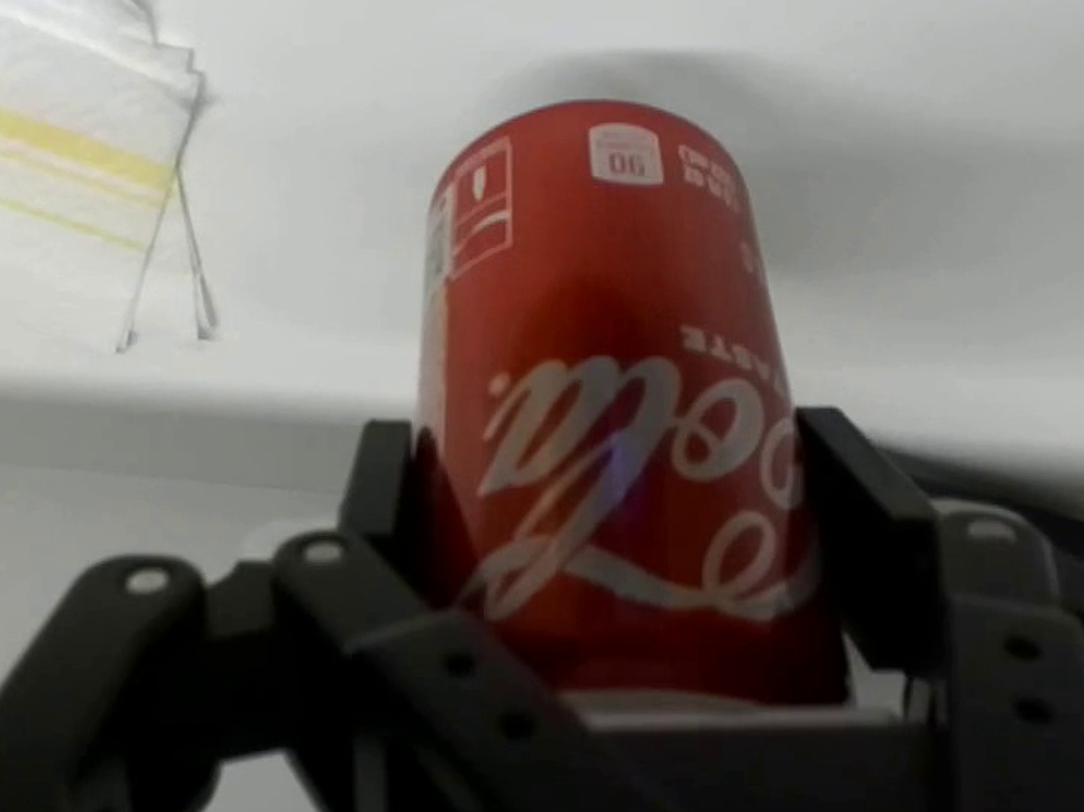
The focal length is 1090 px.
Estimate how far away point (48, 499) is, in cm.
46.5
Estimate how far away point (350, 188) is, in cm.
25.6
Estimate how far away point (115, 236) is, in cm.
29.1
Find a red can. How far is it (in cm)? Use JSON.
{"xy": [609, 447], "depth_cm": 13.6}
